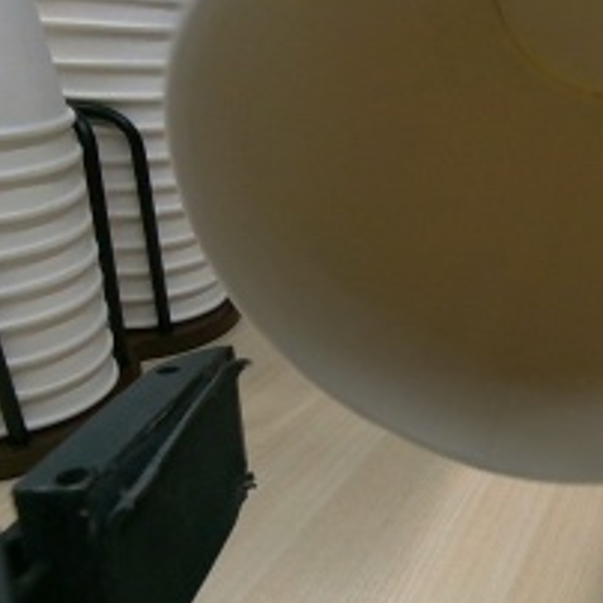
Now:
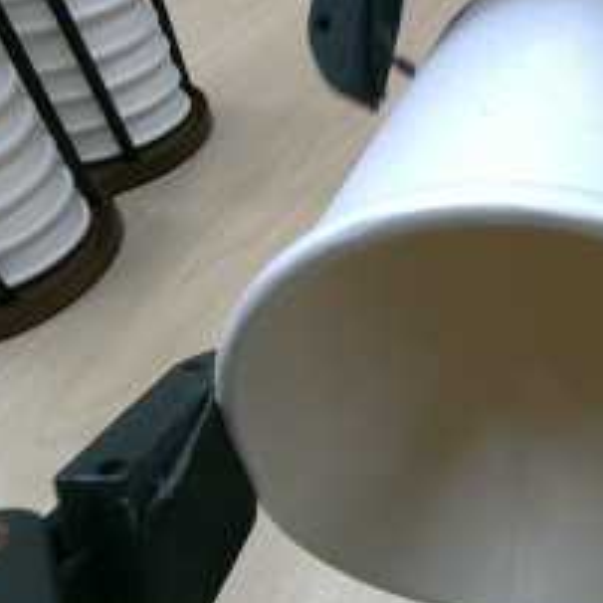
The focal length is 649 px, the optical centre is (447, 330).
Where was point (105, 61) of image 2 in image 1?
[168, 248]
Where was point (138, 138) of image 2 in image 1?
[175, 315]
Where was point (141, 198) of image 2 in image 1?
[164, 368]
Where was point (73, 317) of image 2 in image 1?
hidden
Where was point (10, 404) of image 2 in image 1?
out of view
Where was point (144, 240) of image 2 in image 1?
hidden
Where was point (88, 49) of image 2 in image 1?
[157, 236]
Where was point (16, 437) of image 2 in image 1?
out of view
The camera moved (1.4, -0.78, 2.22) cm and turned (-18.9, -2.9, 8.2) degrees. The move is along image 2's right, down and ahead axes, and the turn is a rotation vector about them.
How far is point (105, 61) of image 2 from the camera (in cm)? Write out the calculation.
In image 1: (168, 248)
Lens distortion: small
Corrected for the turn = (168, 248) rotated by (18.9, 2.9, -8.2) degrees = (157, 61)
Parallax in x = 157 - 105 = 52 px
Pixels from centre = 157 - 447 = -290 px
Depth = (focal length * move right - pixels from centre * move ahead) / parallax = (649 * 1.4 - (-290) * 2.22) / 52 = (908.6 - (-643.8)) / 52 = 1552.4 / 52 = 29.9 cm
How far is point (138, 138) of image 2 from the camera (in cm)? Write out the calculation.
In image 1: (175, 315)
Lens distortion: small
Corrected for the turn = (175, 315) rotated by (18.9, 2.9, -8.2) degrees = (184, 134)
Parallax in x = 184 - 138 = 46 px
Pixels from centre = 184 - 447 = -263 px
Depth = (focal length * move right - pixels from centre * move ahead) / parallax = (649 * 1.4 - (-263) * 2.22) / 46 = (908.6 - (-583.86)) / 46 = 1492.46 / 46 = 32.4 cm
